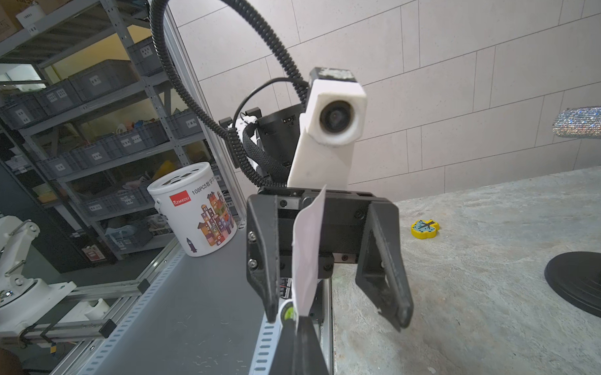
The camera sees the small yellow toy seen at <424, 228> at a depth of 49.6 centimetres.
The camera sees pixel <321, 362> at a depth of 6.2 centimetres.
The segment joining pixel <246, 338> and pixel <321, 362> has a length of 40.6 centimetres.
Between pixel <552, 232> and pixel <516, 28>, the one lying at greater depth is pixel <516, 28>.
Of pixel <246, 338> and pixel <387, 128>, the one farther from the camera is pixel <387, 128>.
